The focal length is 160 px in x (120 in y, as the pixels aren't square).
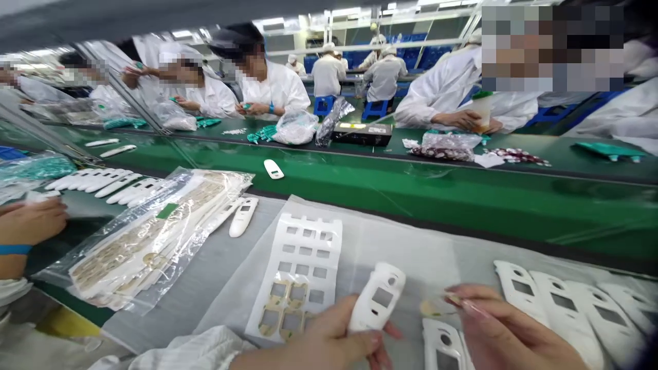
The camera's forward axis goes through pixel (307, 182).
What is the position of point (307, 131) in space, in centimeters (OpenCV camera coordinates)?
(0.0, -27.8, 65.9)

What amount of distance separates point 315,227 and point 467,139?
0.629 metres

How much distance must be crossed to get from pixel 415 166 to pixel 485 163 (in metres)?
0.202

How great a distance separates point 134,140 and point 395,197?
1.810m

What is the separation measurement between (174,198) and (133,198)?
0.414 ft

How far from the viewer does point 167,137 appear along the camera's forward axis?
0.915 m

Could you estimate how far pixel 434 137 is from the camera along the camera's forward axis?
1.786 feet

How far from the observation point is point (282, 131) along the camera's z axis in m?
0.652

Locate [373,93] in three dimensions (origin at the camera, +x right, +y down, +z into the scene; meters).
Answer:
(1.047, -1.875, 2.520)

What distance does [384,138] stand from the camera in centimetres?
64.0

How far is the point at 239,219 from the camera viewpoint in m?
0.381

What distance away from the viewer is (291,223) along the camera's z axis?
307mm

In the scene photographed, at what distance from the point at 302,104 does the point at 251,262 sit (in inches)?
38.46

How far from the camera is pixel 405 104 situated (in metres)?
0.805

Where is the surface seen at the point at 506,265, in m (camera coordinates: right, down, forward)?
(0.348, 0.191, 0.278)

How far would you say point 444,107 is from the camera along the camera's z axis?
77.7cm

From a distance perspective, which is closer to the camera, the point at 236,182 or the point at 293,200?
the point at 293,200

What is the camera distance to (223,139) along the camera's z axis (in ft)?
2.709

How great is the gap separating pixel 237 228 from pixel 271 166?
0.991 ft
